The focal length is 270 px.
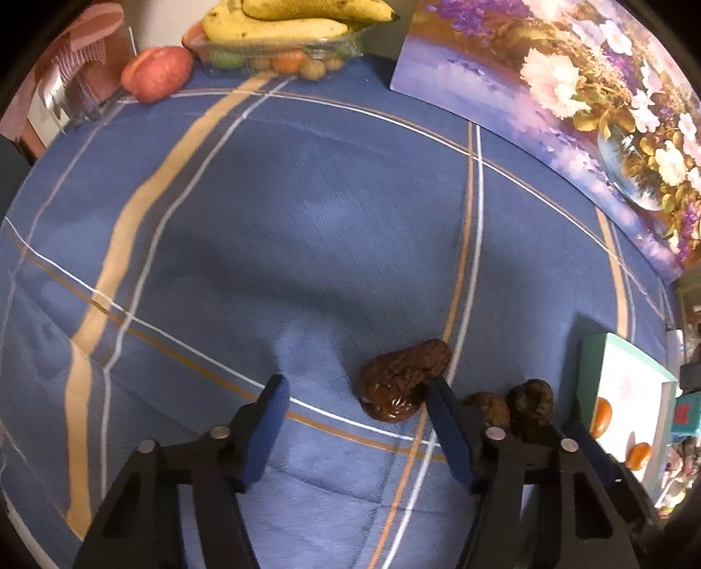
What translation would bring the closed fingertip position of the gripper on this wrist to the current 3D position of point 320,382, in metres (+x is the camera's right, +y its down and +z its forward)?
(-0.017, 0.004, 0.004)

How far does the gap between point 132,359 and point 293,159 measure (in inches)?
6.62

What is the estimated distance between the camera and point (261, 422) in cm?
8.0

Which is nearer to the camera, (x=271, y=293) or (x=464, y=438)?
(x=464, y=438)

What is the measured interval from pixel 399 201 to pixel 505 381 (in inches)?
5.41

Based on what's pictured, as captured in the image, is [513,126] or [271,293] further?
[513,126]

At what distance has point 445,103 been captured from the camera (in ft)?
0.672

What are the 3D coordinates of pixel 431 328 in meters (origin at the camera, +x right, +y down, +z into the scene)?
(0.044, 0.012, 0.150)

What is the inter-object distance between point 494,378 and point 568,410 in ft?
0.294

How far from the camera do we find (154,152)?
153 millimetres

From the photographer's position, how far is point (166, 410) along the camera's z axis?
0.116 m

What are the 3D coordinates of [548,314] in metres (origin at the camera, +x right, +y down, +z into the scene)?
(0.146, 0.006, 0.164)

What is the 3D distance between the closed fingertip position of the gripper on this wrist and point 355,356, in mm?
13

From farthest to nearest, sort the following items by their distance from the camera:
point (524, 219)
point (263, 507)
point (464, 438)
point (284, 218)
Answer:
point (524, 219), point (284, 218), point (263, 507), point (464, 438)

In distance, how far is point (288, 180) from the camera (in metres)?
0.159

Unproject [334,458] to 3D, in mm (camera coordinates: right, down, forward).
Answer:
(-11, 80, 126)

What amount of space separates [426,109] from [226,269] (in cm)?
23.5

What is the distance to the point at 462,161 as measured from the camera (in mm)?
187

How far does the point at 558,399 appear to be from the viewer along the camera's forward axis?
0.152 m

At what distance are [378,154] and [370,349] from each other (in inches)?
5.48

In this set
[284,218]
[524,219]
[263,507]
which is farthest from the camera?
[524,219]

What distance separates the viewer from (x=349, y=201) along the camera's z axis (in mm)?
161

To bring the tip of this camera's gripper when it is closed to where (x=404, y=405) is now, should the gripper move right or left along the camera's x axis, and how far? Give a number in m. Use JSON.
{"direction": "right", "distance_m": 0.023}

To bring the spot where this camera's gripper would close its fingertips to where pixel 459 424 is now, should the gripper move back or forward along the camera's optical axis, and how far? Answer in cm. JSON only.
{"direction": "back", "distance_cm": 4.9}

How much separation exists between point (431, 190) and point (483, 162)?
0.076 metres

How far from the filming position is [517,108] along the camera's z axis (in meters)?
0.178

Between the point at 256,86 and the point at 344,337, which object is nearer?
the point at 344,337
